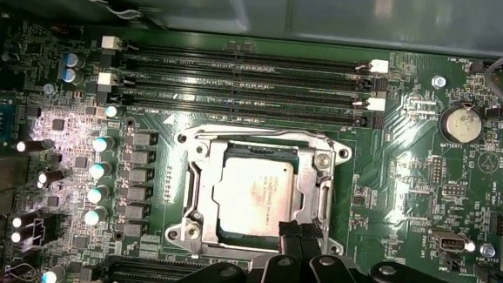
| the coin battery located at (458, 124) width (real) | 2.3 centimetres. |
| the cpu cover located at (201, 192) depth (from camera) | 19.3 centimetres. |
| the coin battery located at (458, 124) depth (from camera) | 19.4 centimetres. |
